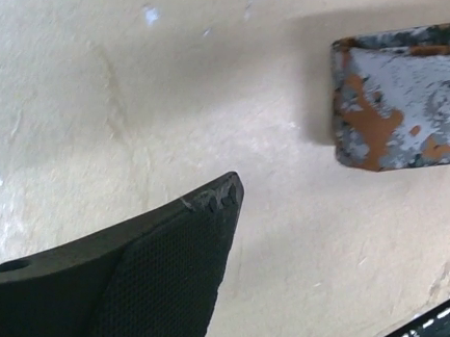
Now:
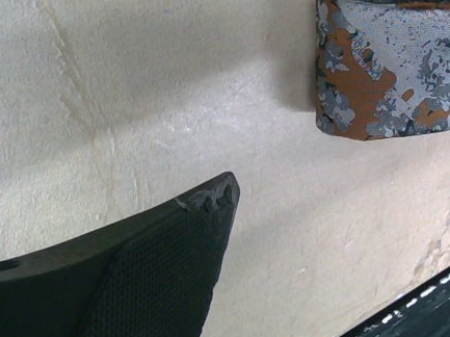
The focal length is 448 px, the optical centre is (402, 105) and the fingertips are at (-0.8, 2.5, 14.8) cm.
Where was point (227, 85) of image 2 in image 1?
[247, 110]
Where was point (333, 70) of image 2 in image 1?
[348, 110]
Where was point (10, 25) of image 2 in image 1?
[70, 61]
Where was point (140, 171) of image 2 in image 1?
[171, 185]
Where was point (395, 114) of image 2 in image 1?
[404, 148]
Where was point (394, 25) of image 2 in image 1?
[400, 70]
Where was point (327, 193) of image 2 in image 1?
[341, 211]
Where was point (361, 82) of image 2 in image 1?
[372, 120]
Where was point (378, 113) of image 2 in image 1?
[388, 147]
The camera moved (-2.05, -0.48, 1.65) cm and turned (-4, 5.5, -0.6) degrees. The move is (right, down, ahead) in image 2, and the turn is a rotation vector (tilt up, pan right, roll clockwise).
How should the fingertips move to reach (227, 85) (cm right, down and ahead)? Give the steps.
In image 1: (247, 110)
Lens distortion: small
Corrected for the turn = (247, 110) rotated by (4, -5.5, 0.6) degrees = (197, 76)
Shift in x = 197 - 227 = -30 px
Pixels from centre = 197 - 402 = -205 px
Depth = (focal length · move right - pixels from centre · move ahead) / shift = (448 · (-2.05) - (-205) · 1.65) / (-30) = (-918.4 - (-338.25)) / (-30) = -580.15 / (-30) = 19.3 cm
Right of the camera = (x - centre x) · depth / focal length = (227 - 402) · 19.3 / 448 = -7.5 cm
Down from the camera = (y - centre y) · depth / focal length = (85 - 105) · 19.3 / 448 = -0.9 cm
Offset = (right, down, depth) - fingertips = (-7.5, -0.9, 19.3) - (-0.8, 2.5, 14.8) = (-6.7, -3.4, 4.5) cm
Between the fingers? no
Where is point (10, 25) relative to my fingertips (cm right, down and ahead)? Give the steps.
In image 1: (70, 61)
Lens distortion: too large to triangulate
Estimated depth ≈ 14.2 cm
Right of the camera ≈ -12.6 cm
Down from the camera ≈ -2.6 cm
Offset = (right, down, depth) - fingertips = (-12.6, -2.6, 14.2) - (-0.8, 2.5, 14.8) = (-11.8, -5.1, -0.6) cm
Between the fingers? no
